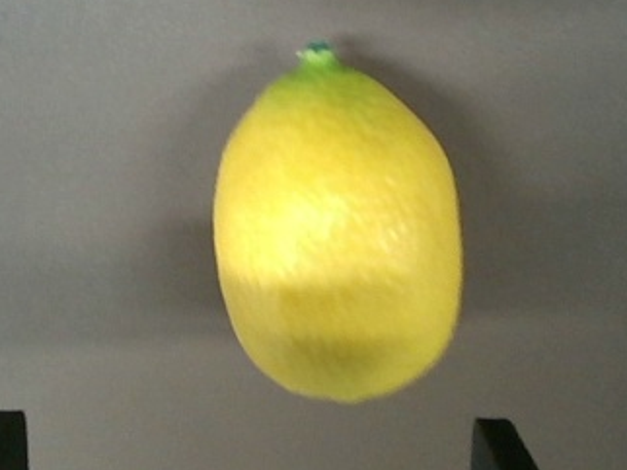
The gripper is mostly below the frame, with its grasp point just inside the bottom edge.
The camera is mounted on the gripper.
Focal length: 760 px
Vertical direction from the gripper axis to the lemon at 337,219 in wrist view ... Up
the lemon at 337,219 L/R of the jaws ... Right
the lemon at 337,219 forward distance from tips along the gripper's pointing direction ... 10 mm
